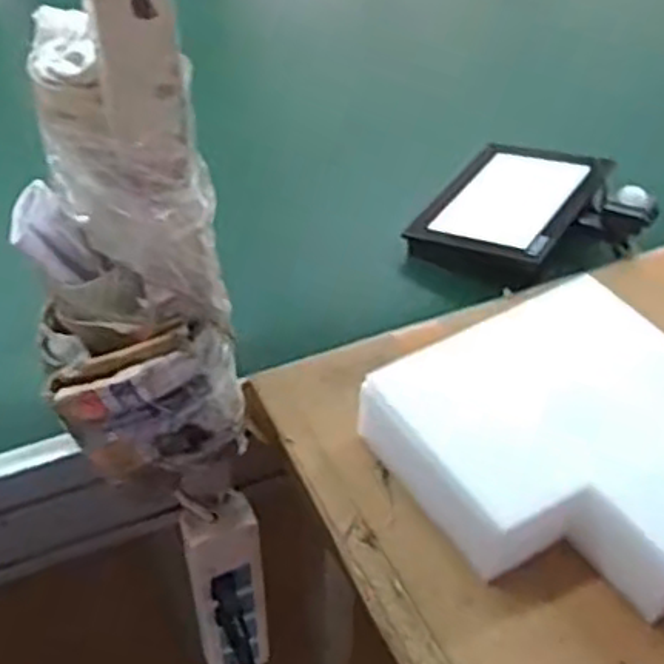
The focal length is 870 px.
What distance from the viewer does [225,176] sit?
250.2 cm

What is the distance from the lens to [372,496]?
0.59 meters

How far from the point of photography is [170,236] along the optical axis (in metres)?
0.51

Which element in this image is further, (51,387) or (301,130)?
(301,130)

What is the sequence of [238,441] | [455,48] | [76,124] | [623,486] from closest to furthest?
[76,124]
[623,486]
[238,441]
[455,48]

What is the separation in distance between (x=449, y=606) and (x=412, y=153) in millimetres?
1956

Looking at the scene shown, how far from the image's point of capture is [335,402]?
2.135 feet

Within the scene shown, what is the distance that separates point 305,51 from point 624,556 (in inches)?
79.92

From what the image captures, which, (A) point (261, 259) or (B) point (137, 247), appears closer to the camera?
(B) point (137, 247)

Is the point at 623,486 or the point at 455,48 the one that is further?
the point at 455,48

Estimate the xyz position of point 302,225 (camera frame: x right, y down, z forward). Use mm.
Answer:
(-86, -307, 2527)

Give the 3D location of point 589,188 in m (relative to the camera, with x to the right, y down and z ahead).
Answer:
(0.239, -0.133, 0.834)

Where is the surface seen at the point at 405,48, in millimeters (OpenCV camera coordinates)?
(189, -734, 2289)

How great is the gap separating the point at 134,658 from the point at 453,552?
73.7 centimetres

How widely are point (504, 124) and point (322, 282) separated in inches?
26.82

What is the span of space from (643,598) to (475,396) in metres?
0.16

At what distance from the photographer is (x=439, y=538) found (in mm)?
563

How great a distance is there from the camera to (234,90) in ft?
7.77

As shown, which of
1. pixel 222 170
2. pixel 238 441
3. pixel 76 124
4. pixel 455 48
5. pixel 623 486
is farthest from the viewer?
pixel 222 170

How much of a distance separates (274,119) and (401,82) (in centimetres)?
36.1

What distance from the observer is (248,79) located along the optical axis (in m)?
2.38

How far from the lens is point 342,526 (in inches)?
22.41

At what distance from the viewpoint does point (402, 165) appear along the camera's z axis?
236.9 cm
